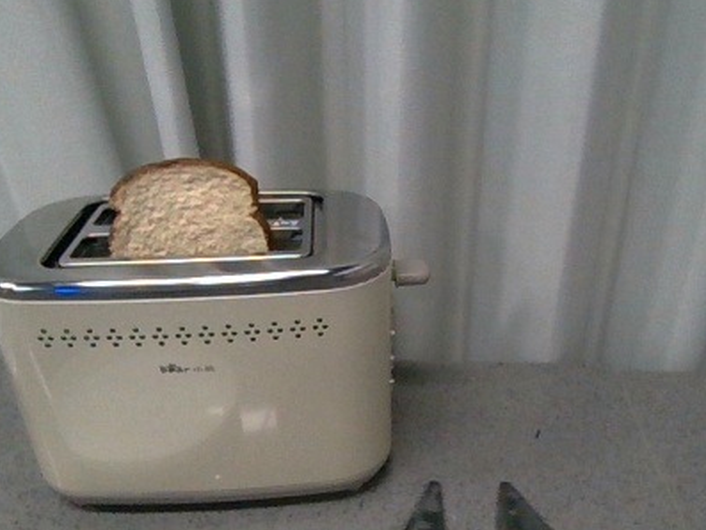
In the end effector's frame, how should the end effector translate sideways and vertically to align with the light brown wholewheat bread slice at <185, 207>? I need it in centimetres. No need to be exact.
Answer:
left: 14 centimetres; down: 8 centimetres
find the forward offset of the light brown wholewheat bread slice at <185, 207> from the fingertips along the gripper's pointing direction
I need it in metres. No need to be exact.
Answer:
0.35 metres
